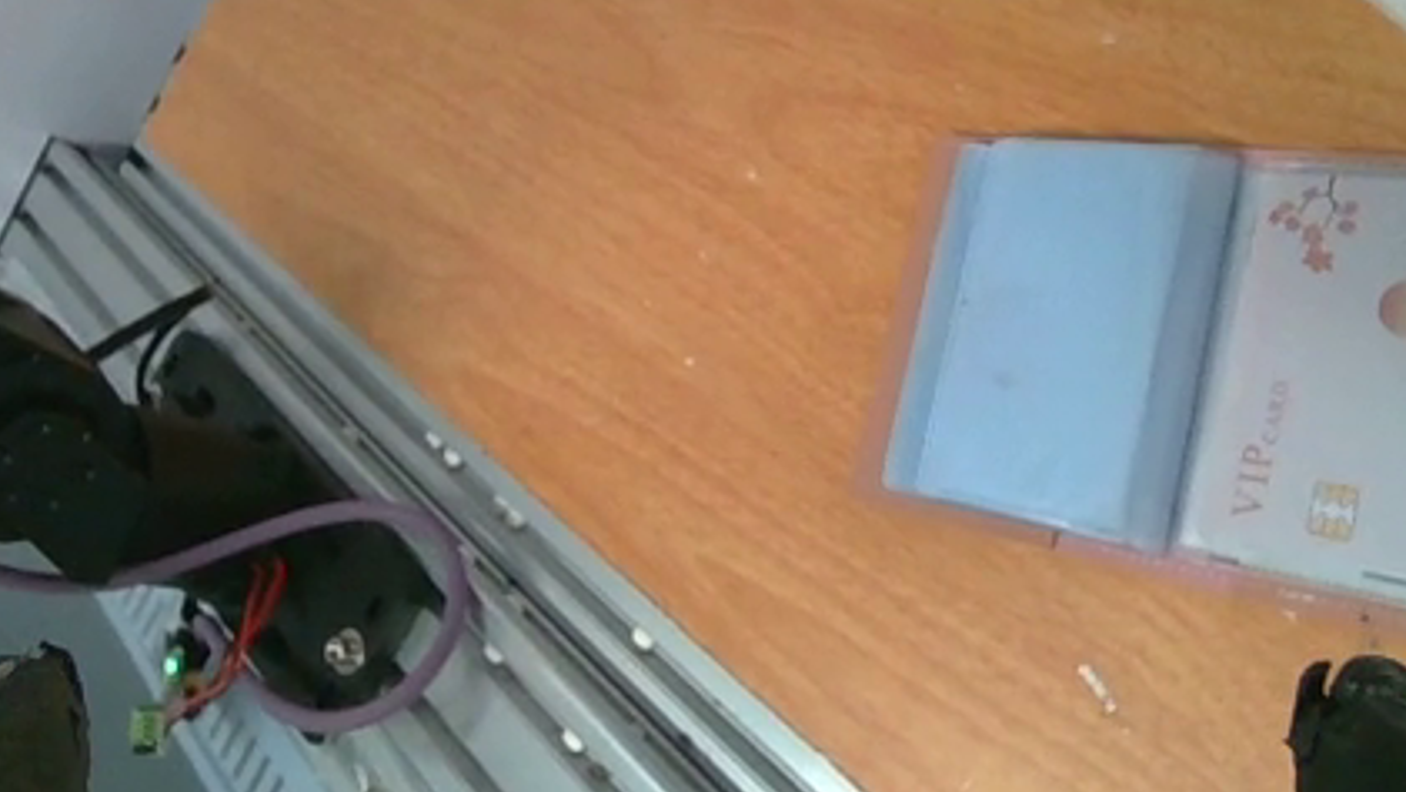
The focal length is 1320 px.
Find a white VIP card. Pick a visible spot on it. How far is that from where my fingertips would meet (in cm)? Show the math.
Where the fingertips would meet: pixel (686, 726), depth ≈ 9.5 cm
White VIP card: pixel (1350, 429), depth ≈ 27.9 cm
Ahead = object depth − fingertip depth = 27.9 − 9.5 = 18.4 cm
Right of the fingertips ≈ 14.3 cm
Down from the fingertips ≈ 0.2 cm
Distance = √(ahead² + right² + down²) = √(18.4² + 14.3² + 0.2²) = 23.3 cm
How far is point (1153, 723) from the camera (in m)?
0.294
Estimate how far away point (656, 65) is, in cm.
44.8
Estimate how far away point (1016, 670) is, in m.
0.316
